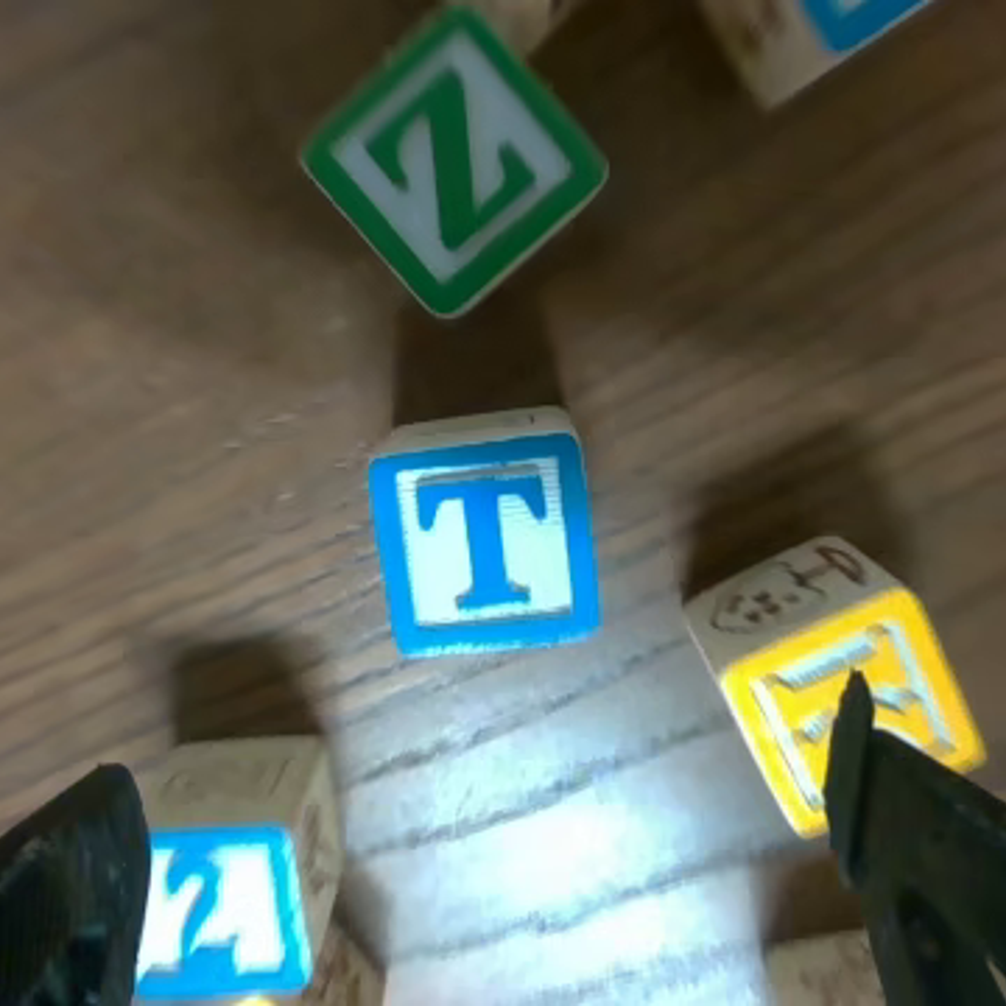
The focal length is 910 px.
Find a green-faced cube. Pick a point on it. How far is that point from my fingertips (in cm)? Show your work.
Where the fingertips would meet: pixel (470, 832), depth ≈ 9.5 cm
Green-faced cube: pixel (459, 166), depth ≈ 11.7 cm
Forward = object depth - fingertip depth = 11.7 - 9.5 = 2.2 cm
Right of the fingertips ≈ -0.1 cm
Down from the fingertips ≈ -7.8 cm
Distance = √(forward² + right² + down²) = √(2.2² + (-0.1)² + (-7.8)²) = 8.1 cm
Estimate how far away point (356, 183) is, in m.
0.118
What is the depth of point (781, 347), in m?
0.151
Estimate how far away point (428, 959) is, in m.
0.178
